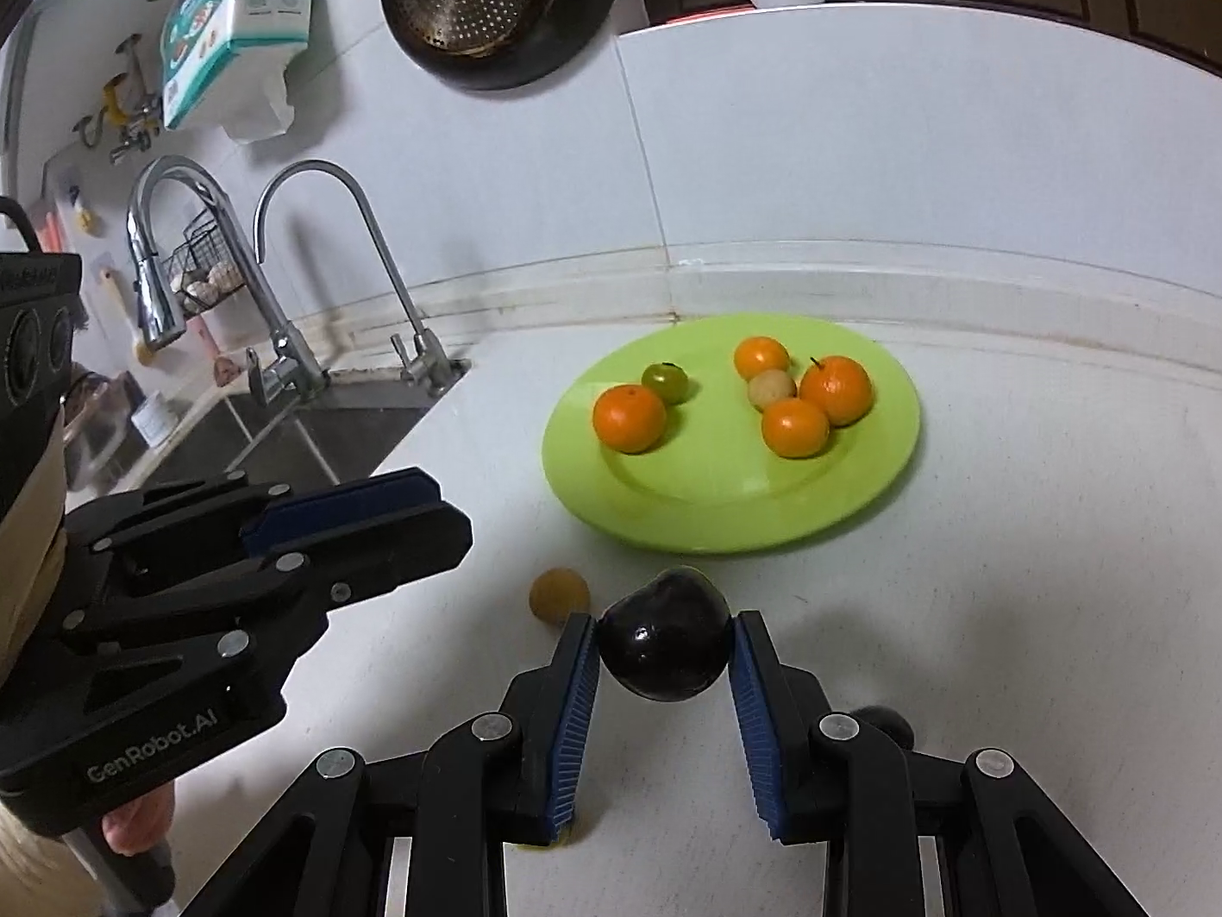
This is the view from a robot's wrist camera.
Operator: Which of the dark fruit at pixel column 667, row 639 or the plate is the shorter distance from the camera?
Robot: the dark fruit
Operator: I'm about to grab the dark fruit at pixel column 667, row 639. How wide is it (centimeters)? Roughly is fine.
Robot: Best guess: 3 centimetres.
